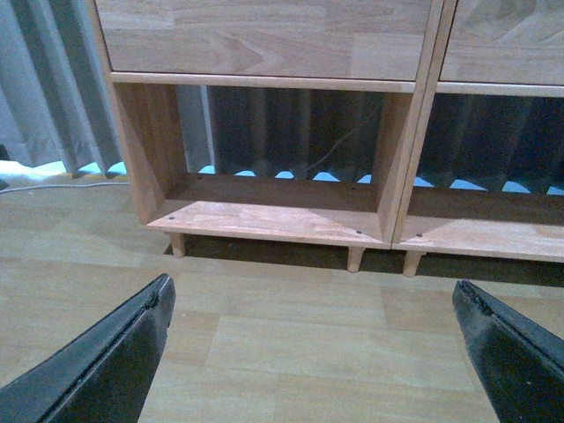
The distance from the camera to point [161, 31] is 60 centimeters.
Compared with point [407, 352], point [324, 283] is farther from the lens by 16 centimeters.
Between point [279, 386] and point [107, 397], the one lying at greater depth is point [279, 386].
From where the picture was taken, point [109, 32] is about 61 centimeters away.
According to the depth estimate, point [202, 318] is 75 centimeters from the camera.
